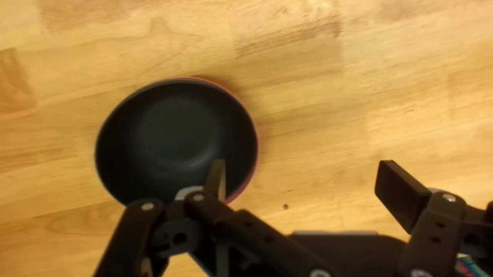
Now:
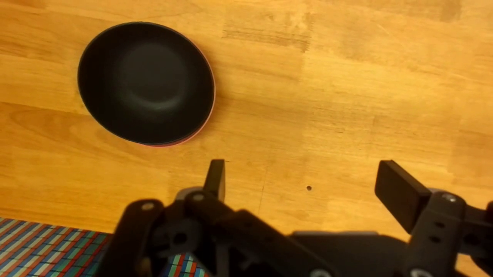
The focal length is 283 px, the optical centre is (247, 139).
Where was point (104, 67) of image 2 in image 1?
[122, 145]
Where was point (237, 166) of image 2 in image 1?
[302, 191]
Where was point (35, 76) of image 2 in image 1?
[55, 179]
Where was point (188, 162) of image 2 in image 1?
[248, 206]
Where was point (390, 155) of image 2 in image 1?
[481, 113]
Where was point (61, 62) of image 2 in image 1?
[75, 155]
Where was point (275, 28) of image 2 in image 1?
[294, 22]
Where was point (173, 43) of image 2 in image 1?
[185, 88]
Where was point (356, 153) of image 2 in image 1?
[439, 127]
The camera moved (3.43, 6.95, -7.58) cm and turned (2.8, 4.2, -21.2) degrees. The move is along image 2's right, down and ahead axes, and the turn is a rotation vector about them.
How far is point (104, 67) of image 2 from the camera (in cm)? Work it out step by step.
Match in image 1: (122, 145)
Lens distortion: small
Without the rotation = (122, 145) rotated by (-2.8, -4.2, 21.2) degrees = (101, 108)
Parallax in y = 108 - 67 = 41 px
Pixels from centre = 108 - 139 = -31 px
Depth = (focal length · move down - pixels from centre · move ahead) / parallax = (283 · 6.95 - (-31) · (-7.58)) / 41 = (1966.85 - 234.98) / 41 = 1731.87 / 41 = 42.2 cm
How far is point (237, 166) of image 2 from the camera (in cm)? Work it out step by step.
Match in image 1: (302, 191)
Lens distortion: small
Without the rotation = (302, 191) rotated by (-2.8, -4.2, 21.2) degrees = (257, 217)
Parallax in y = 217 - 166 = 51 px
Pixels from centre = 217 - 139 = 78 px
Depth = (focal length · move down - pixels from centre · move ahead) / parallax = (283 · 6.95 - 78 · (-7.58)) / 51 = (1966.85 - (-591.24)) / 51 = 2558.09 / 51 = 50.2 cm
